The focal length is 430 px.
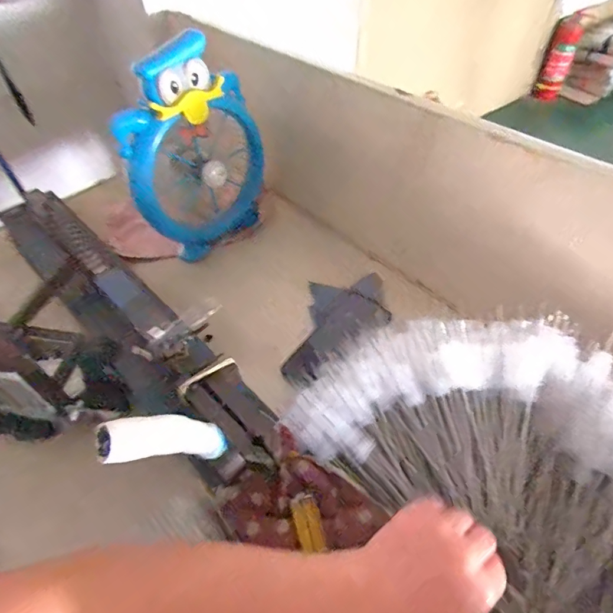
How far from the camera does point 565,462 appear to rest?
1.316ft

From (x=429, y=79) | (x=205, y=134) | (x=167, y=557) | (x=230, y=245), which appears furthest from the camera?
(x=429, y=79)

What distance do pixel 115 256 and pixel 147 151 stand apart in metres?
0.22

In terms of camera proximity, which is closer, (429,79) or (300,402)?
(300,402)

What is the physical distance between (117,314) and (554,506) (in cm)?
55.0

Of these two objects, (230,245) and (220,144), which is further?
(230,245)

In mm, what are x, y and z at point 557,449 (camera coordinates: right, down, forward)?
(236, 134, 403)

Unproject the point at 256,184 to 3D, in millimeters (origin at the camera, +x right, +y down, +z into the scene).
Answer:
(-88, -215, 760)

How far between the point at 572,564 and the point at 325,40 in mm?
1579

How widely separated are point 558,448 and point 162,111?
0.60 meters

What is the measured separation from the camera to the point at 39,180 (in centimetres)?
149.8

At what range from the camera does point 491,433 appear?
0.41 metres

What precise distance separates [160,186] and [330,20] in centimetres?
112.5

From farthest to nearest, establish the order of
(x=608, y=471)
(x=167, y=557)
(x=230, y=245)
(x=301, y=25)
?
1. (x=301, y=25)
2. (x=230, y=245)
3. (x=608, y=471)
4. (x=167, y=557)

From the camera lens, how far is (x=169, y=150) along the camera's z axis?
2.054ft

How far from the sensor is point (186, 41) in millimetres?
567

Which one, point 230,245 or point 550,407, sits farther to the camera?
point 230,245

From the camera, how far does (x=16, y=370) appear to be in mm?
452

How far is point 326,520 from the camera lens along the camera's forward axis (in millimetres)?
423

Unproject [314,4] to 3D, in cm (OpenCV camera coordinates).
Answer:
(2.4, -95.7, 133.6)

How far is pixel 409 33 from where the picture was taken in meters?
1.68

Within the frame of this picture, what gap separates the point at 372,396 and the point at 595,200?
1.027 ft

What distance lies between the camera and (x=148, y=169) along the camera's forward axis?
63.4 centimetres
